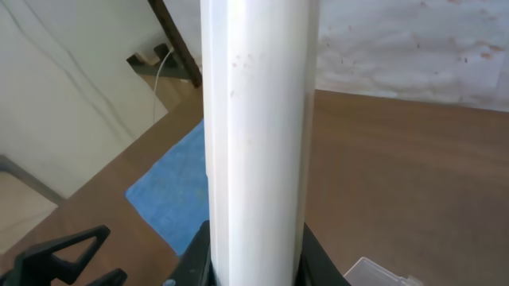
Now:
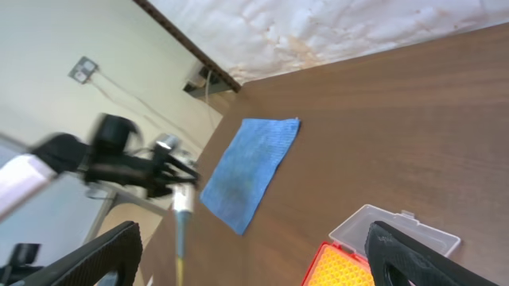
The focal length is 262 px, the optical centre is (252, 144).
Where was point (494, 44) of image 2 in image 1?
[496, 128]
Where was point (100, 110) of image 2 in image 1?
[4, 42]
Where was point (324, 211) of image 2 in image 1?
hidden
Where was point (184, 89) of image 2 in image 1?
[128, 60]
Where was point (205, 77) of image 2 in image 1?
[161, 56]
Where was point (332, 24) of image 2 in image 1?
[345, 52]
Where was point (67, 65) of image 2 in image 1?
out of view
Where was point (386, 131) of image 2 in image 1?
[384, 180]
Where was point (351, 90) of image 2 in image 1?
[344, 125]
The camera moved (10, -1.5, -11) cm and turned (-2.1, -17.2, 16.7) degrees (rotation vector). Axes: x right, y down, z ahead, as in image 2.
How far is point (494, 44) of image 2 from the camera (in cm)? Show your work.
Match in image 1: (496, 128)
Lens distortion: small
Corrected for the turn = (496, 128) rotated by (2.1, 17.2, -16.7) degrees = (684, -9)
Shift in x = 684 − 494 = 190 px
Pixels from centre = 684 − 252 = 432 px
Depth = (focal length × move right − pixels from centre × move ahead) / shift = (262 × 10 − 432 × (-11)) / 190 = (2620 − (-4752)) / 190 = 7372 / 190 = 38.8 cm
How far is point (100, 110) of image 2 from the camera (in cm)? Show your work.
Match in image 1: (4, 42)
Lens distortion: small
Corrected for the turn = (4, 42) rotated by (2.1, 17.2, -16.7) degrees = (106, 104)
Shift in x = 106 − 100 = 6 px, too small to triangulate
Depth ≈ 157.9 cm
